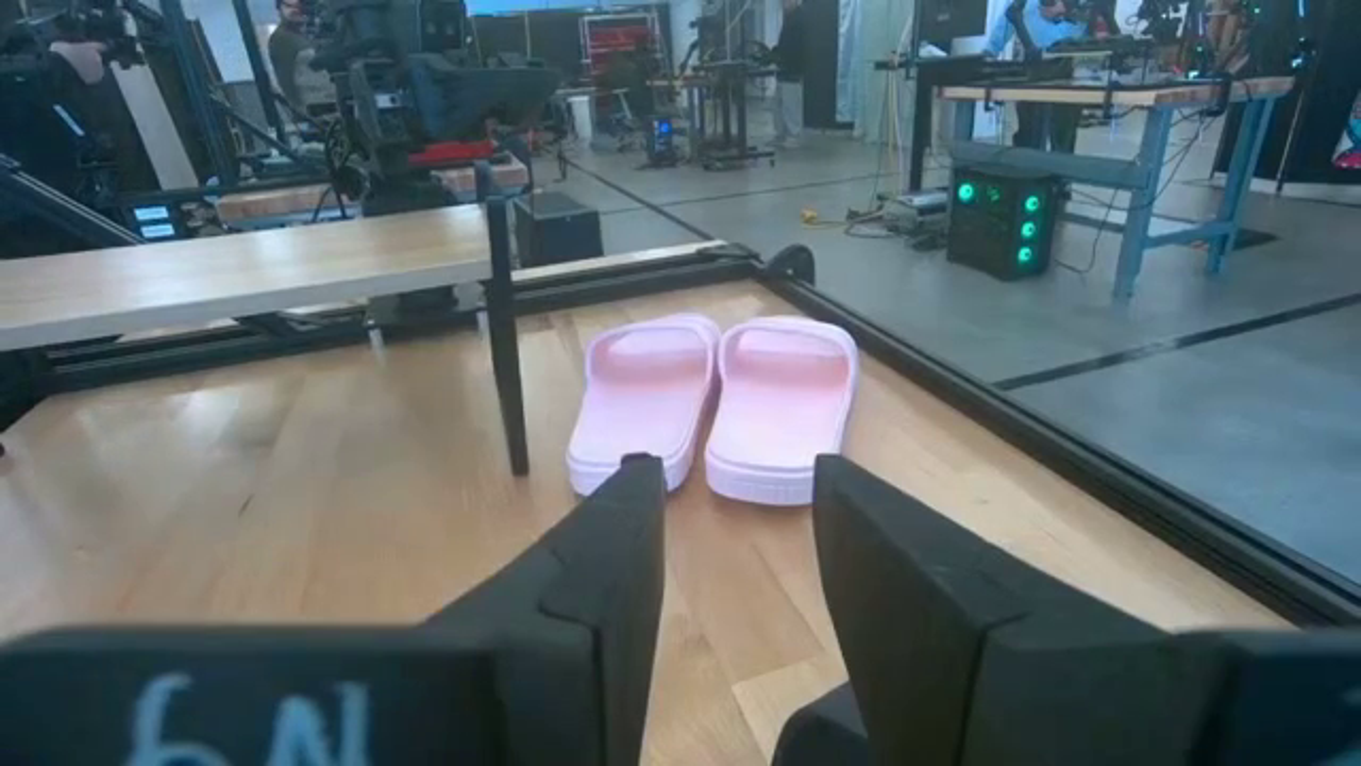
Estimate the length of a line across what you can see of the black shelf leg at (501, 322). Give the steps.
Actual size ~ 18.1 cm
Opposite edges: (491, 198), (515, 476)
Size in pixels = sqrt((515 - 491)**2 + (476 - 198)**2) = 279 px
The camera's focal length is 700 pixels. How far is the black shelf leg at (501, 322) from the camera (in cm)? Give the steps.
Distance from the camera = focal length * actual size / size in pixels = 700 * 18.1 / 279 = 45.4 cm
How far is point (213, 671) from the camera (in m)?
0.036
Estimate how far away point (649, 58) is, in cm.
459.5
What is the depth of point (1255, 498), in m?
1.652
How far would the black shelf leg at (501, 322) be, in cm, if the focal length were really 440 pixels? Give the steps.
Distance from the camera = focal length * actual size / size in pixels = 440 * 18.1 / 279 = 28.5 cm
